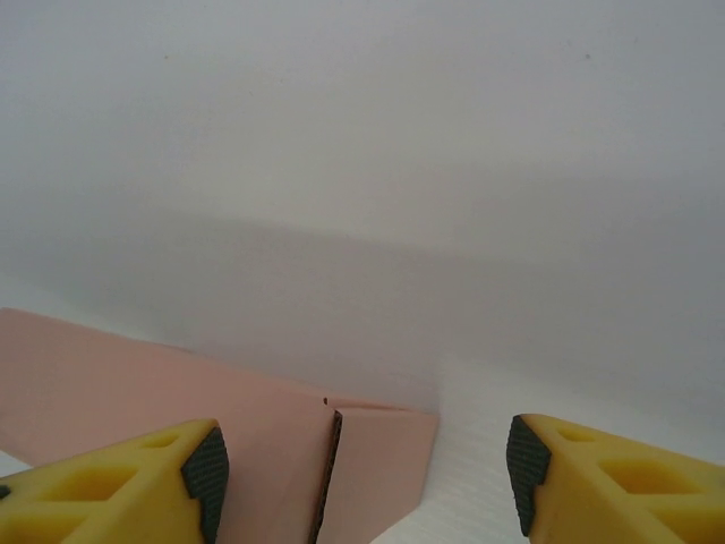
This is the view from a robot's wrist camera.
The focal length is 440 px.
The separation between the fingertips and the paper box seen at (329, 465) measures 0.021m.
